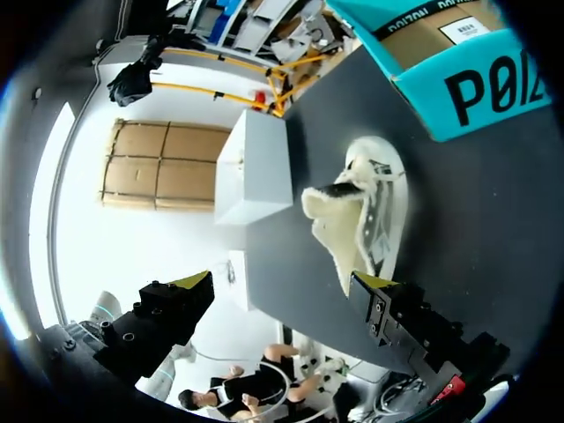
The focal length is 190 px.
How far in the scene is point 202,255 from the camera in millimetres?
1449

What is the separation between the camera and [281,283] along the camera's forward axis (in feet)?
1.734

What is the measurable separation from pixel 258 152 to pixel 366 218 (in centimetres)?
36.1

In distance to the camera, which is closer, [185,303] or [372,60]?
[185,303]

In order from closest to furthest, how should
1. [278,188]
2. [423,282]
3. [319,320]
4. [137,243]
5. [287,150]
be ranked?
[423,282] < [319,320] < [278,188] < [287,150] < [137,243]

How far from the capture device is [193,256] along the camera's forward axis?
1.411 m

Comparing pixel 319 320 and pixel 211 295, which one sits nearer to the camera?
pixel 211 295

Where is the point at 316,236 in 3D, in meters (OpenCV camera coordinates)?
(0.048, 0.039, 0.267)

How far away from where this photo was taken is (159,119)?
4.572ft

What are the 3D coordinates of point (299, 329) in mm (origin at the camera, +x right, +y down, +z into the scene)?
(43, 332, 439)

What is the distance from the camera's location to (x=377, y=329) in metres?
0.068

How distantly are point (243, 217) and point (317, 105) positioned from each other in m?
0.422

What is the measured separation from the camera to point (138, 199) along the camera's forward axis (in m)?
1.140

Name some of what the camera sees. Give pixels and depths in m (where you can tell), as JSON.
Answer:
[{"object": "white box", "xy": [256, 168], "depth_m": 0.467}, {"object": "shoe", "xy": [370, 212], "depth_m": 0.209}, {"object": "shoebox", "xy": [458, 53]}]

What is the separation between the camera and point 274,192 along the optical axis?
1.575ft

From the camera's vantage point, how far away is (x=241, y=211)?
55.4 cm

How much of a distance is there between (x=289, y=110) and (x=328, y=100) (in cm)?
19.1

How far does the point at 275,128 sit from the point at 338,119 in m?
0.230
